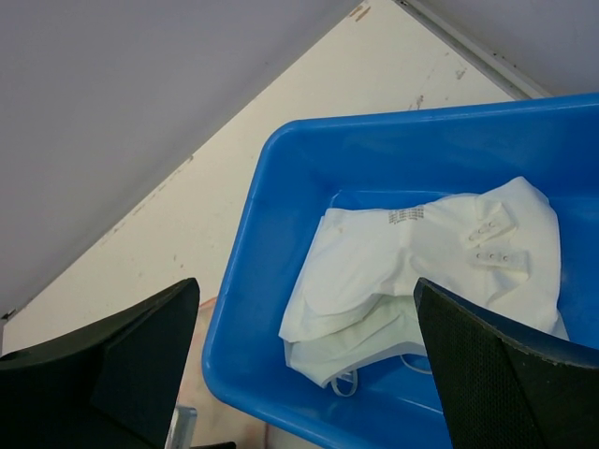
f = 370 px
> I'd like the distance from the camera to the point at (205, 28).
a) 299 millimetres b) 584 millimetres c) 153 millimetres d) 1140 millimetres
b
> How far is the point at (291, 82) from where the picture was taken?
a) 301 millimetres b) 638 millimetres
b
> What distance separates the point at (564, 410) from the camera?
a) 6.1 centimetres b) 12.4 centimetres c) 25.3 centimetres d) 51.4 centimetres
a
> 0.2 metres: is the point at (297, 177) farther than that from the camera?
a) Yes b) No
a
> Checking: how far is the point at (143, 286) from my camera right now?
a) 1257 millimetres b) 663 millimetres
b
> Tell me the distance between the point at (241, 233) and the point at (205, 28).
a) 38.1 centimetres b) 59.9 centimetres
a
